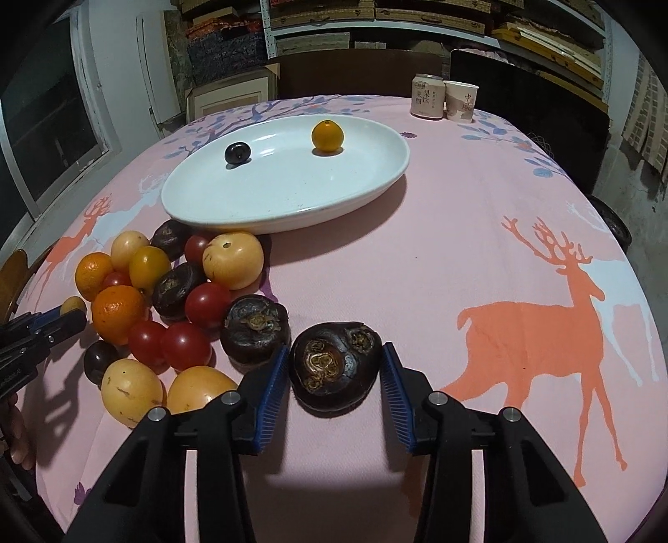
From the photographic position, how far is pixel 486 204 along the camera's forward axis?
21.1 centimetres

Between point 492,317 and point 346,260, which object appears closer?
point 492,317

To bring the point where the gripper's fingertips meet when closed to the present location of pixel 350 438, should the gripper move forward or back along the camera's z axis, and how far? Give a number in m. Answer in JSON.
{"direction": "back", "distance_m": 0.023}

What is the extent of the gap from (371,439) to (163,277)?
0.545 ft

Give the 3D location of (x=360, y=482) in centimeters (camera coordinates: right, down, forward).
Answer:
(1.1, 9.0, 9.1)

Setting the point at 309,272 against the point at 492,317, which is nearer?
the point at 492,317

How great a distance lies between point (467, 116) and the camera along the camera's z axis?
375mm

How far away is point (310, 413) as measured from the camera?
0.378ft

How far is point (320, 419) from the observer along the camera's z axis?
11.3cm

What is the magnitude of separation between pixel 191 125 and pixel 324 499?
2.523ft

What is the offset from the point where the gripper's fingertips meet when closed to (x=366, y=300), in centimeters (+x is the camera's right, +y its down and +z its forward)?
(1.8, -2.7, 2.6)

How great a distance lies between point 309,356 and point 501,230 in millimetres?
191

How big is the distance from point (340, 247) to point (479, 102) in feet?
4.055

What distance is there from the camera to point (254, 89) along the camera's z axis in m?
1.036

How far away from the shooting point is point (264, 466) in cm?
9.8

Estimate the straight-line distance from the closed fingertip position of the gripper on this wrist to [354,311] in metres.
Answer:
0.032

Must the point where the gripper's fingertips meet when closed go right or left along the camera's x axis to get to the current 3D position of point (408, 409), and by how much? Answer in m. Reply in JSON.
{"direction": "right", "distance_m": 0.022}

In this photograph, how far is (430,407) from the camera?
0.070 meters

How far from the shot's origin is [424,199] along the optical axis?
0.717 ft

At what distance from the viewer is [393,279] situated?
0.164 metres

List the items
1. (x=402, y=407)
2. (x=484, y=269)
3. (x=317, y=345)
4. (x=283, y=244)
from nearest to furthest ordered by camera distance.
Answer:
(x=402, y=407), (x=317, y=345), (x=484, y=269), (x=283, y=244)

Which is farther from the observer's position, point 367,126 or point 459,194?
point 367,126

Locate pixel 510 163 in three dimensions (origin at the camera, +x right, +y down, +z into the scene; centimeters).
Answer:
(24.3, -16.8, 26.8)

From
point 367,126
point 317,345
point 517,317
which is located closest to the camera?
point 317,345

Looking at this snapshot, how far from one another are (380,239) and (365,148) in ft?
0.487

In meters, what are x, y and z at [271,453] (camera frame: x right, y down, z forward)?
(-0.031, 0.082, 0.103)

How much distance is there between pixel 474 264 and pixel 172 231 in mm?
247
